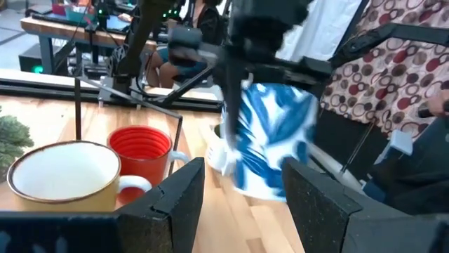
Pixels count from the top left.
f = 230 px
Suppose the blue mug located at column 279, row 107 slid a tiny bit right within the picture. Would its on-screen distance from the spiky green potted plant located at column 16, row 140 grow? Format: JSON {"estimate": "yes"}
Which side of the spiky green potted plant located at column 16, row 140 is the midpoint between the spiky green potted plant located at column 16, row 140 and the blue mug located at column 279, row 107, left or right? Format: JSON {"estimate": "right"}
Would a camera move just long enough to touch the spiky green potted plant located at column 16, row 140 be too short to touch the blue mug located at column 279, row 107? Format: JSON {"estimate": "no"}
